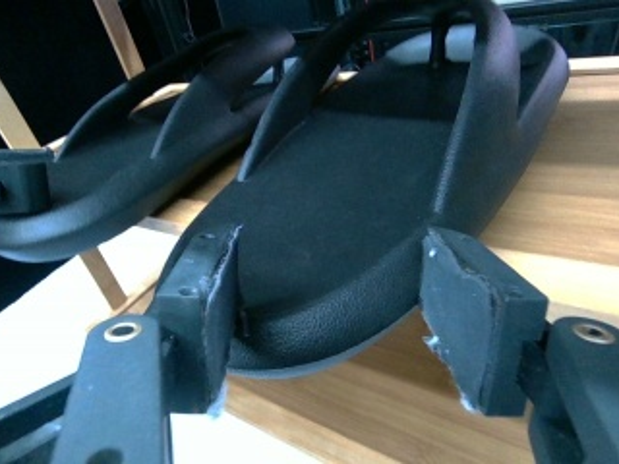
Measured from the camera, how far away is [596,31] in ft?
5.27

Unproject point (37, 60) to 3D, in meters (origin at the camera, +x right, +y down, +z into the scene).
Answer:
(-0.697, -0.440, 1.043)

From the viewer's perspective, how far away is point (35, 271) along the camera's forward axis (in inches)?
43.04

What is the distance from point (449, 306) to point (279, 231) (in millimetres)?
74

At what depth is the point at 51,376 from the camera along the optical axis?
0.39 m

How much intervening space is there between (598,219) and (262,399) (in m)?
0.26

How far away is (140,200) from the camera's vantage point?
0.19 meters

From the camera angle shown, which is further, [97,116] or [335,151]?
[97,116]

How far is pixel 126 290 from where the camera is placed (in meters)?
0.48

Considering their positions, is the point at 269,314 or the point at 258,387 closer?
the point at 269,314

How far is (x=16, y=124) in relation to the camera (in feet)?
1.11

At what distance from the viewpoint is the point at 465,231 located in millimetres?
114

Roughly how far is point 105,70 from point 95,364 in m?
1.37

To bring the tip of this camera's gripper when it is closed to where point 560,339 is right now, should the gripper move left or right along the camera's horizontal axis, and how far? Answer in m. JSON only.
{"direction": "right", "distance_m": 0.034}

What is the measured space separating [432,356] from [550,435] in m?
0.28

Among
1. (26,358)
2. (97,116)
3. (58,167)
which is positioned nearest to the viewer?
(58,167)

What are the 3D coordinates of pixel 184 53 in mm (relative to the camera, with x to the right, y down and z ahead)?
(-86, -123, 285)

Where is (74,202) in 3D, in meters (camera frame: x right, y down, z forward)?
(-0.108, -0.014, 0.188)

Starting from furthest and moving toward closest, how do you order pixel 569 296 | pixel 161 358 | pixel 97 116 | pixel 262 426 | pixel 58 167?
pixel 262 426 > pixel 97 116 > pixel 58 167 > pixel 569 296 > pixel 161 358

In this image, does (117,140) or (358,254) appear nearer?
(358,254)

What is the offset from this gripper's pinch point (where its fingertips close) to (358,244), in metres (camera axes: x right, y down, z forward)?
(0.010, -0.003, 0.009)

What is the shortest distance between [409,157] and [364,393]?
20.6 cm

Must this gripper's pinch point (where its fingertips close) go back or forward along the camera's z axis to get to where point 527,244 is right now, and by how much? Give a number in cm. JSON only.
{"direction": "forward", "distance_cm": 3.2}

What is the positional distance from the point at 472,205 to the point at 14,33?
125.4cm

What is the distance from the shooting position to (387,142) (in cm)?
18.6

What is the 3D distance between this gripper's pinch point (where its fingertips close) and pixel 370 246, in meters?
0.01

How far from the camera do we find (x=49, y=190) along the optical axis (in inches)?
8.32
